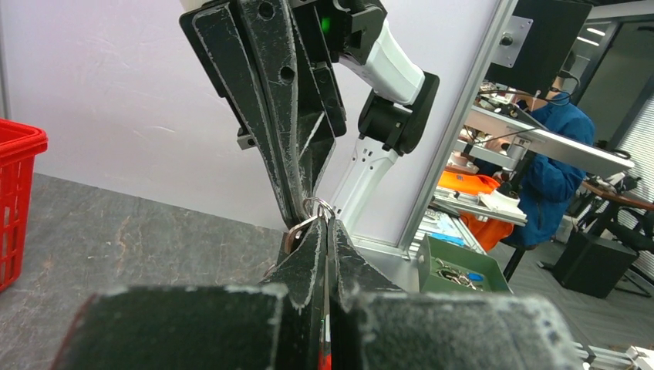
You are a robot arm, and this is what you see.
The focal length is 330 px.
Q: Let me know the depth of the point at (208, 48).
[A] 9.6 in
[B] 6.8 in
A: B
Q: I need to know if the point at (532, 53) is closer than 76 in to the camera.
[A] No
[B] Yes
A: B
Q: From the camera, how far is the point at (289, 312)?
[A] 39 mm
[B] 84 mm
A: A
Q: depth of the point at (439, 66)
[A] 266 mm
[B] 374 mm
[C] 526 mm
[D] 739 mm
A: D
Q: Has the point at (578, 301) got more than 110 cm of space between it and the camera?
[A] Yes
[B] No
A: A
